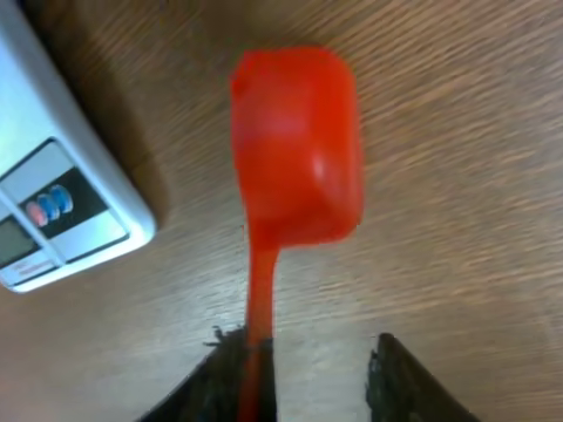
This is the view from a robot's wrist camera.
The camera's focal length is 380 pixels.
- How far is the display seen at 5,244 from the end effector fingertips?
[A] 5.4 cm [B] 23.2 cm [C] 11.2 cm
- B
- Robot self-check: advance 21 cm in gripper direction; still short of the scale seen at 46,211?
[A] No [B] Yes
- A
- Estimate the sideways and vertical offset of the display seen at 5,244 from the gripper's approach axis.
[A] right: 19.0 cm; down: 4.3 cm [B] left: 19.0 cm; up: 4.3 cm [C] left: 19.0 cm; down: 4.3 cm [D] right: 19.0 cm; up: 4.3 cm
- C
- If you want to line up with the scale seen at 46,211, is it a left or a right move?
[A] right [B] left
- B
